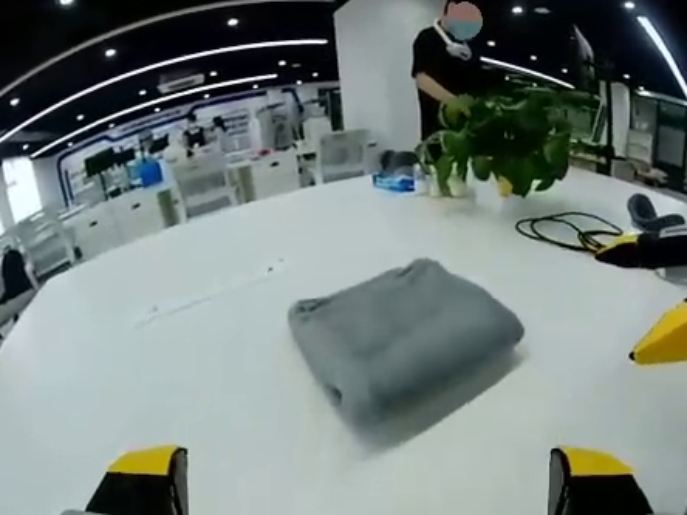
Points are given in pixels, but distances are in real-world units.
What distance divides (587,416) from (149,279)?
0.725m

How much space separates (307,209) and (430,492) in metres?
0.764

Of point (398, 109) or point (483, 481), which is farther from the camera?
point (398, 109)

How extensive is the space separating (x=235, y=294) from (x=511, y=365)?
37.8 centimetres

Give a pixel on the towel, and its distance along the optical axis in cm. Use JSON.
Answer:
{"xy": [406, 342], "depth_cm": 26.6}

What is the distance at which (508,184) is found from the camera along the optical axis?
625mm

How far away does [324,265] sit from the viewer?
52.1 cm

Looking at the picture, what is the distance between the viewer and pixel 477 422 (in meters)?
0.217

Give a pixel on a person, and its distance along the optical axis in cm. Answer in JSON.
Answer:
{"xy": [446, 59], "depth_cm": 135.9}

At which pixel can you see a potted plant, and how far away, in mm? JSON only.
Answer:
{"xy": [511, 136], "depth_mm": 578}

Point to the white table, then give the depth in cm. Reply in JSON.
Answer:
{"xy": [208, 393], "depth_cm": 28.5}

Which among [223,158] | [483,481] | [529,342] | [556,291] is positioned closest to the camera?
[483,481]

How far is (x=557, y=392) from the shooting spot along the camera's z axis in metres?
0.226

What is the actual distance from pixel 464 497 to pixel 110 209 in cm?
282.2

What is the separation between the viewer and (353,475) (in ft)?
0.631

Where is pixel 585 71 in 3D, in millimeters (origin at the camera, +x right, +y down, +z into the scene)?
(1359, -1192, 1319)

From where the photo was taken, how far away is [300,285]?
1.527ft

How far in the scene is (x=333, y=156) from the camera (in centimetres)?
280.5

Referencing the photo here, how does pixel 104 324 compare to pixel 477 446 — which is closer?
pixel 477 446

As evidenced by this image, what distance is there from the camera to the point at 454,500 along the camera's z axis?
0.161 metres

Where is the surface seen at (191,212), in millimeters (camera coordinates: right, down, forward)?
(-1225, -389, 2428)
